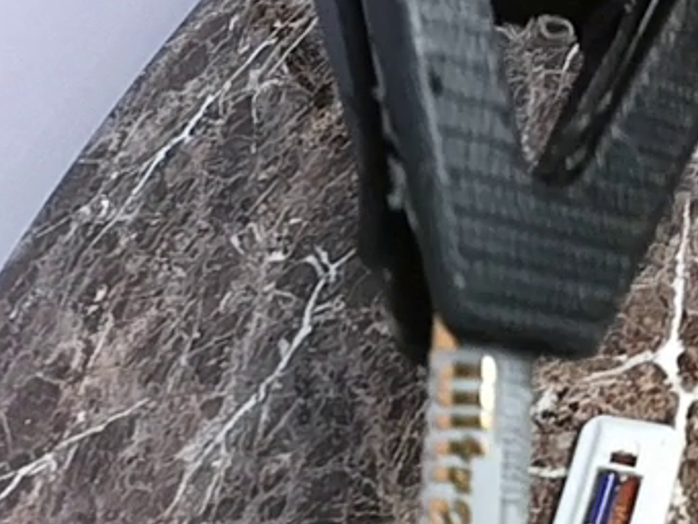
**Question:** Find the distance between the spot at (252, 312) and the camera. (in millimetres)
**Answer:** Approximately 463 millimetres

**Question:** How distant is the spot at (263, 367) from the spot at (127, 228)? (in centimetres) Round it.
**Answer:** Approximately 22 centimetres

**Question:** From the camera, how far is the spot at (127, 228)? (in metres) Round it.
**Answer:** Approximately 0.58 metres

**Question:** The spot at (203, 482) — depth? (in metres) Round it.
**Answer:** Approximately 0.40 metres

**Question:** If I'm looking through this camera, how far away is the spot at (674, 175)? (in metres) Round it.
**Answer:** Approximately 0.06 metres

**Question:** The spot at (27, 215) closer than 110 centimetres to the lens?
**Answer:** Yes

